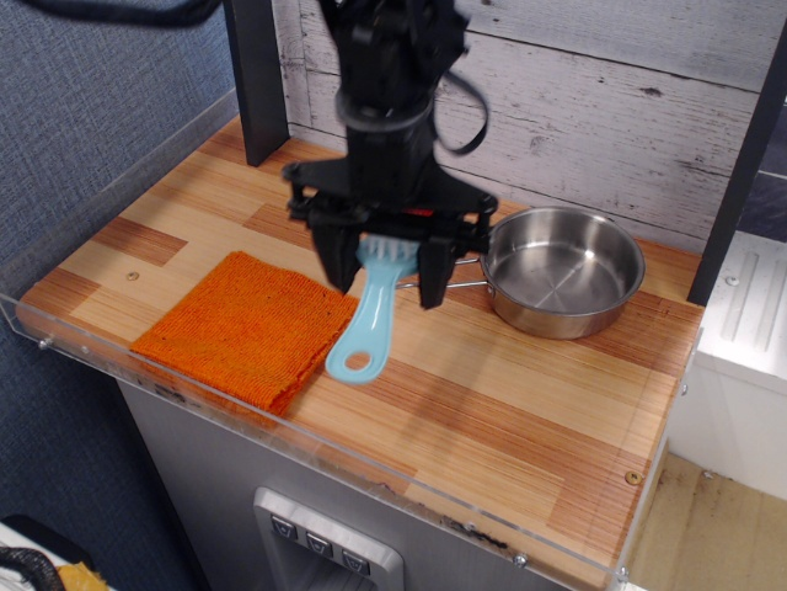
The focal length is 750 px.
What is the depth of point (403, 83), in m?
0.292
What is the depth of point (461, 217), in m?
0.350
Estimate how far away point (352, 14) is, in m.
0.290
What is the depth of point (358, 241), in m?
0.394
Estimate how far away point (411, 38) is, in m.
0.284
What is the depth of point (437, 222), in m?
0.345
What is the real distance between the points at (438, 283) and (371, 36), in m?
0.126
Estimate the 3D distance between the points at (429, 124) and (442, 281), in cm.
7.3
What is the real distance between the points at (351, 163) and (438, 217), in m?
0.048
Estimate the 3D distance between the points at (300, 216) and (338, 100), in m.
0.076
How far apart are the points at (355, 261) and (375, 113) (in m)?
0.110
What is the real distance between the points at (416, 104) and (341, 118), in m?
0.031
